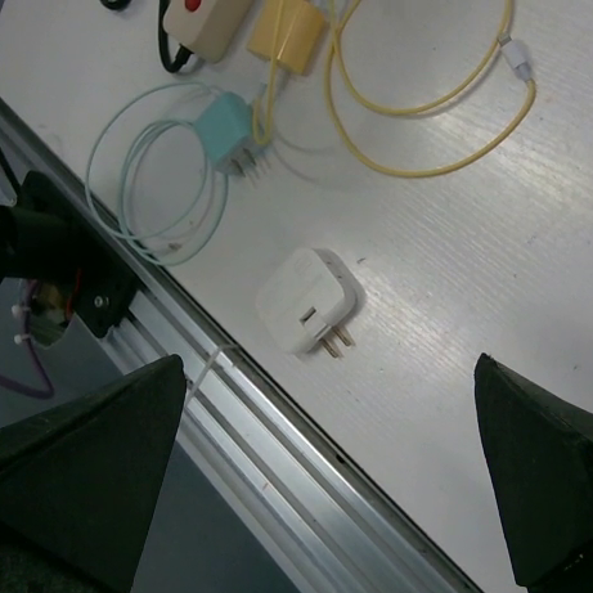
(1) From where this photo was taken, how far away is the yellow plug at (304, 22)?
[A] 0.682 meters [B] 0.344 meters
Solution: [B]
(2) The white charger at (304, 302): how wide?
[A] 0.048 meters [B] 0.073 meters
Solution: [B]
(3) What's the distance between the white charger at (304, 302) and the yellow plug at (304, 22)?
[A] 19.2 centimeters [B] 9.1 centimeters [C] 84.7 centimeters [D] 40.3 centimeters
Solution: [A]
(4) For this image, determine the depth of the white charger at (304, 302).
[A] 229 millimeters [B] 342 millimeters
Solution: [B]
